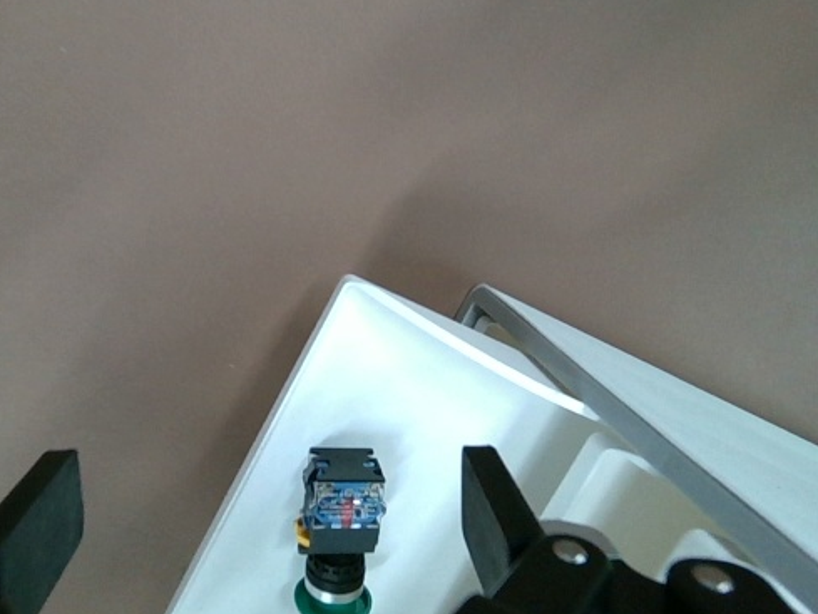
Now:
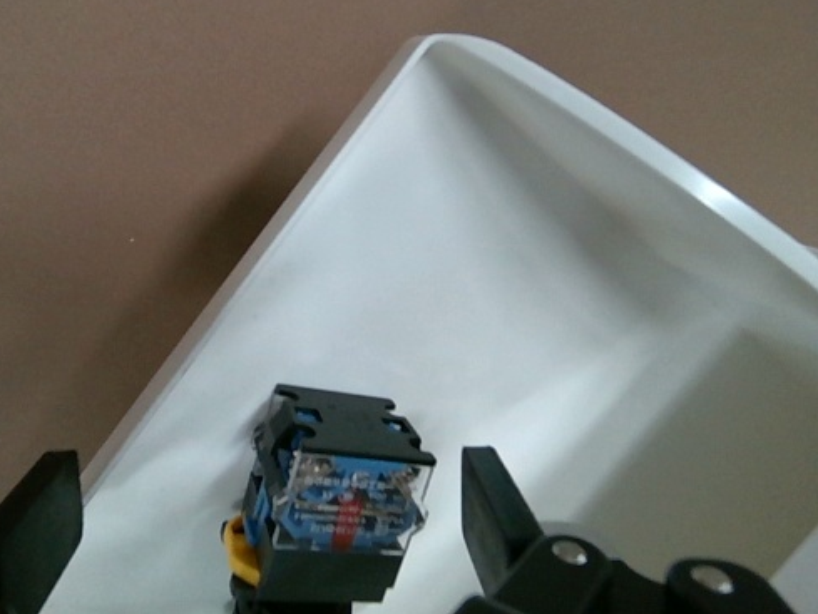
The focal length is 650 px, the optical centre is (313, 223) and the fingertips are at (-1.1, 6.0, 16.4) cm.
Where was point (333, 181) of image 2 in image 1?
[318, 350]
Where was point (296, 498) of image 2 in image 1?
[319, 503]
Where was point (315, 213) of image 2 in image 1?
[312, 366]
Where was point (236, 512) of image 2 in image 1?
[300, 516]
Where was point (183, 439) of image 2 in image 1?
[265, 482]
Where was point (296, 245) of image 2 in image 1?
[306, 383]
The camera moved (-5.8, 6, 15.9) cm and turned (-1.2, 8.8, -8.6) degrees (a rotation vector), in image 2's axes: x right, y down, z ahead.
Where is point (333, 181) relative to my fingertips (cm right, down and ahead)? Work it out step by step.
In image 1: (318, 350)
Lens distortion: small
Without the rotation = (318, 350) rotated by (1.2, -8.8, 8.6) degrees = (200, 329)
Parallax in y = 329 - 181 = 148 px
Pixels from centre = 329 - 223 = 106 px
Depth = (focal length * move down - pixels from centre * move ahead) / parallax = (650 * 6 - 106 * 15.9) / 148 = (3900 - 1685.4) / 148 = 2214.6 / 148 = 15.0 cm
Right of the camera = (x - centre x) * depth / focal length = (333 - 313) * 15.0 / 650 = 0.5 cm
Down from the camera = (y - centre y) * depth / focal length = (181 - 223) * 15.0 / 650 = -1.0 cm
From the fingertips = (right, down, depth) - fingertips = (0.5, -1.0, 15.0) - (-1.1, 6.0, 16.4) = (1.6, -7.0, -1.4) cm
Is that point where the fingertips would close? no
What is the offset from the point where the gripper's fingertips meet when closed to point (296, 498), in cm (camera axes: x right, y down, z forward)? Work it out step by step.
In image 1: (319, 503)
Lens distortion: small
Without the rotation = (319, 503) rotated by (1.2, -8.8, 8.6) degrees = (178, 481)
Parallax in x = 178 - 296 = -118 px
Pixels from centre = 178 - 313 = -135 px
Depth = (focal length * move right - pixels from centre * move ahead) / parallax = (650 * (-5.8) - (-135) * 15.9) / (-118) = (-3770 - (-2146.5)) / (-118) = -1623.5 / (-118) = 13.8 cm
Right of the camera = (x - centre x) * depth / focal length = (296 - 313) * 13.8 / 650 = -0.4 cm
Down from the camera = (y - centre y) * depth / focal length = (498 - 223) * 13.8 / 650 = 5.8 cm
From the fingertips = (right, down, depth) - fingertips = (-0.4, 5.8, 13.8) - (-1.1, 6.0, 16.4) = (0.7, -0.2, -2.6) cm
Is that point where the fingertips would close? maybe
